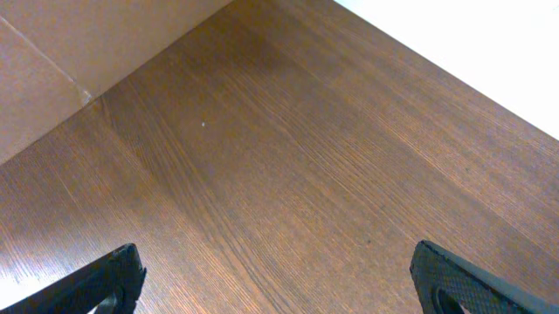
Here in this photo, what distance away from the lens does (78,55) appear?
38.8 centimetres

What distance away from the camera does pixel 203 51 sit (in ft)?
1.567

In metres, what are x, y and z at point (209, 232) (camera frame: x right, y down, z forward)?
(-0.091, 0.094, 0.357)

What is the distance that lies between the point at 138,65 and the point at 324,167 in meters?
0.350

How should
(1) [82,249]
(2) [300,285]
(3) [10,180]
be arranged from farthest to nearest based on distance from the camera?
(3) [10,180]
(1) [82,249]
(2) [300,285]

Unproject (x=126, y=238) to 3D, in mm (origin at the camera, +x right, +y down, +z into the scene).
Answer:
(-197, 103, 359)

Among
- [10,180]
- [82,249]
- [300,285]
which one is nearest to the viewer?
[300,285]

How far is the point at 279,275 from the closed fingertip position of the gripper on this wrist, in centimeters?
26.1

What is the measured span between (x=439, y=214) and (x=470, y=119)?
15.3 cm

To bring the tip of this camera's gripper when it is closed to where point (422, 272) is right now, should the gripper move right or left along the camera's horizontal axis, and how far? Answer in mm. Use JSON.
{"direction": "right", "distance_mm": 46}

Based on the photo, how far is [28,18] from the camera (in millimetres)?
325

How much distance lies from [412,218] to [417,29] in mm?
288

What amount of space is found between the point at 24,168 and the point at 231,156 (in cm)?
30.1

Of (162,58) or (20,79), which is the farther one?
(162,58)

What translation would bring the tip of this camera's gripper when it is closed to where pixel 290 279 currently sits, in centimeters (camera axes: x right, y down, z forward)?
(1.2, 10.9, 23.6)

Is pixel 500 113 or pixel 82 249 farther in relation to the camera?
pixel 500 113

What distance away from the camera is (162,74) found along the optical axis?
0.462 metres

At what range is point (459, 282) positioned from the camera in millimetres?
72

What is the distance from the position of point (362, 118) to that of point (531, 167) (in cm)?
22.8

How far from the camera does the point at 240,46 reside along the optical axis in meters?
0.478

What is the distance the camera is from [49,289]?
6.5 cm

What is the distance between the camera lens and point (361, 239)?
34.6 centimetres

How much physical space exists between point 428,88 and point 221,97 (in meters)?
0.316

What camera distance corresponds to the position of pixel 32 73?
36.2cm

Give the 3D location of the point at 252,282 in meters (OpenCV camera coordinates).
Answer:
(-0.033, 0.146, 0.332)

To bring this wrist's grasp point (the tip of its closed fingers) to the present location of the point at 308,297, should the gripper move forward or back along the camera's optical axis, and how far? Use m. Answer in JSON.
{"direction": "forward", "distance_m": 0.227}

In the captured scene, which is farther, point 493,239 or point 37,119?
point 37,119
